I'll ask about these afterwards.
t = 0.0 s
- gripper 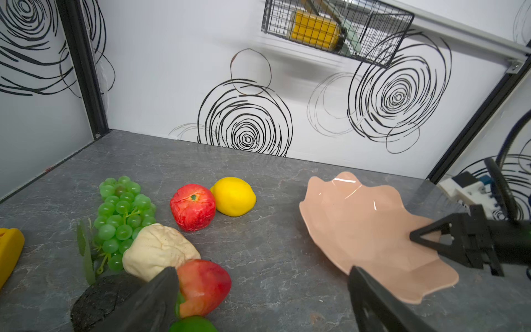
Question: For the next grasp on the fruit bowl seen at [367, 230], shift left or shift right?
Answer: Pretty sure it's right.

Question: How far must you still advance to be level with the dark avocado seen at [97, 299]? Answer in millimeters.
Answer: Close to 46 mm.

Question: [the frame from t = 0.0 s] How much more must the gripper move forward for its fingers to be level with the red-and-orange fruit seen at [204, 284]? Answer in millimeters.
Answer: Approx. 73 mm.

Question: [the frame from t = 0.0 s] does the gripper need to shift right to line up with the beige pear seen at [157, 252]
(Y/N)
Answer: N

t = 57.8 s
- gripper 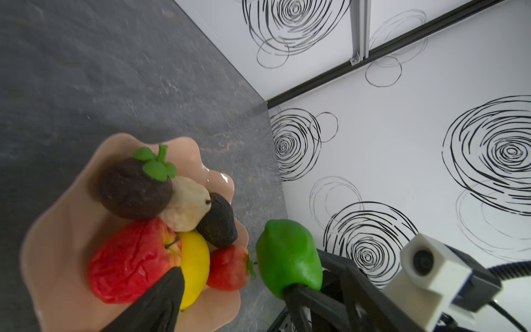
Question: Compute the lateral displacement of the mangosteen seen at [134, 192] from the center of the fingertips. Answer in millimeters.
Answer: Roughly 111 mm to the left.

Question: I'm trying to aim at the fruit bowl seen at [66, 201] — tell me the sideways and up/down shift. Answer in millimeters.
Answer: 154 mm to the left and 1 mm up, roughly.

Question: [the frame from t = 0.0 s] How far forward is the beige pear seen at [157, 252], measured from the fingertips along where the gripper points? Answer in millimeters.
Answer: 93 mm from the fingertips.

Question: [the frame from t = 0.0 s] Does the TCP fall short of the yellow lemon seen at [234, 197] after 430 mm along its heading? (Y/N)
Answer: N

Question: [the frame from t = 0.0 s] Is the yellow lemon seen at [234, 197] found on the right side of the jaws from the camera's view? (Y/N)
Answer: N

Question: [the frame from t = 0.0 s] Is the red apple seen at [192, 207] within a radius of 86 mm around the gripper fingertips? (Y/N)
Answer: N

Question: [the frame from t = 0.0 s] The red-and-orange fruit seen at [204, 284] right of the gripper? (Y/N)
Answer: N

